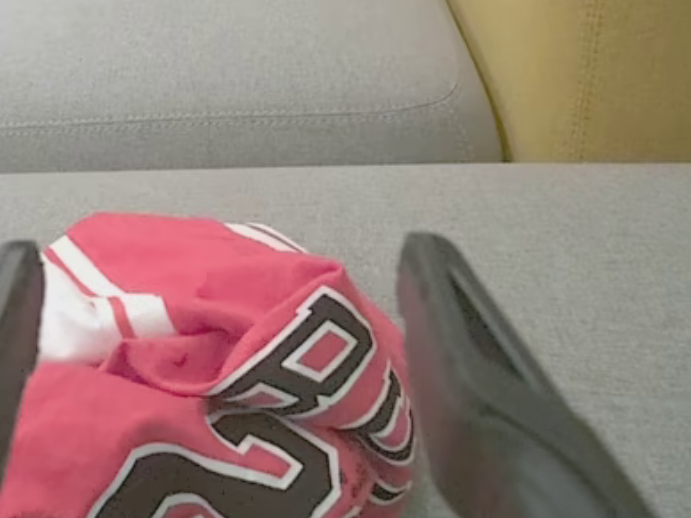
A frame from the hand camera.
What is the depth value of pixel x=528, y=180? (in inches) 19.5 inches
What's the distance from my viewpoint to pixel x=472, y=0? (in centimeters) 84.3 centimeters
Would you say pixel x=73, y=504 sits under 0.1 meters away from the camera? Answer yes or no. no
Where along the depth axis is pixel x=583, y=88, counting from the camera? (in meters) 0.633 meters
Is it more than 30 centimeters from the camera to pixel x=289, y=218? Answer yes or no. yes
